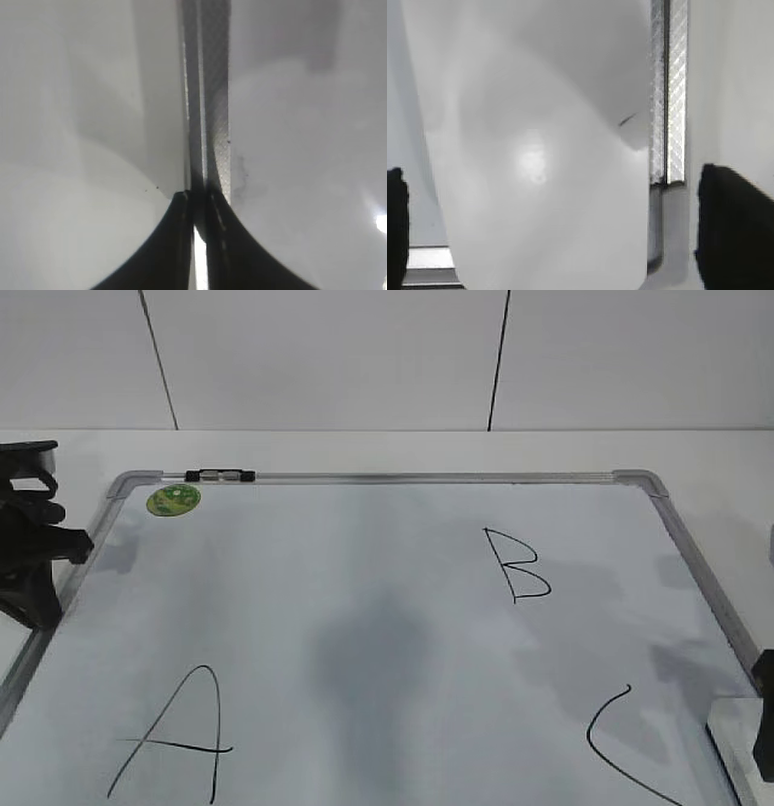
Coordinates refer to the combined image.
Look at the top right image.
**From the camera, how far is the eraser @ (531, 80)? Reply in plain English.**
That's 13.2 centimetres.

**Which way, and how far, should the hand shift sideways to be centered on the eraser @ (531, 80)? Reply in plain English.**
For the eraser @ (531, 80): 0.4 centimetres to the left.

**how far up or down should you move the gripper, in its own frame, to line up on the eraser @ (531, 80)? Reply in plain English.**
The eraser @ (531, 80) is 2.2 centimetres up.

